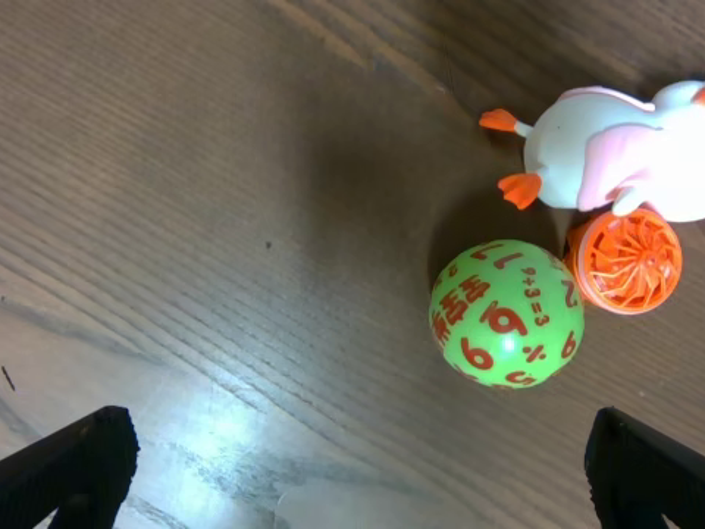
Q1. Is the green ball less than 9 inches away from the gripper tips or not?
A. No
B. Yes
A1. B.

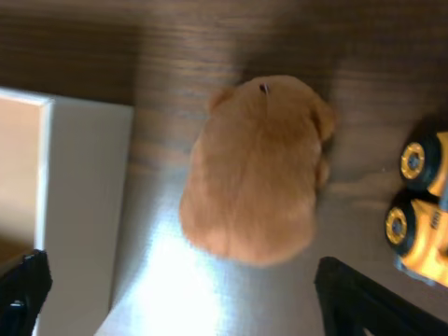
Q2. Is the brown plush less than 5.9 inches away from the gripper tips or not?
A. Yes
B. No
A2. A.

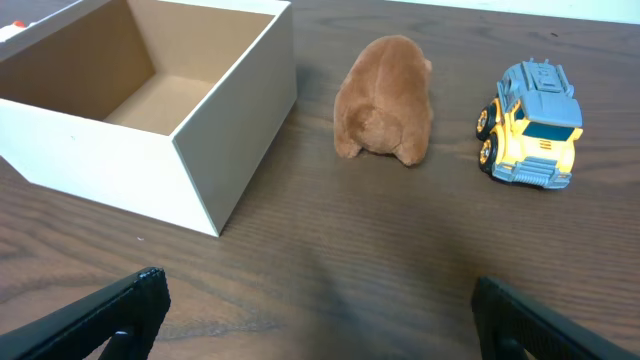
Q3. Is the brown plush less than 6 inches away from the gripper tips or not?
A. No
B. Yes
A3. A.

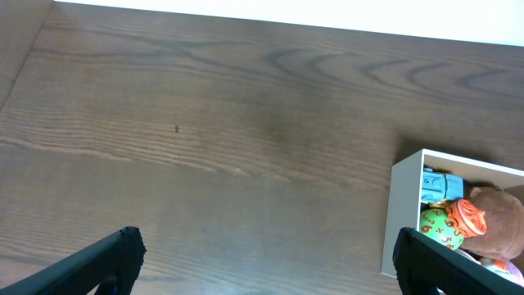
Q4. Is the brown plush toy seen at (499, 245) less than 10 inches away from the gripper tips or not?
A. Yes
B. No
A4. B.

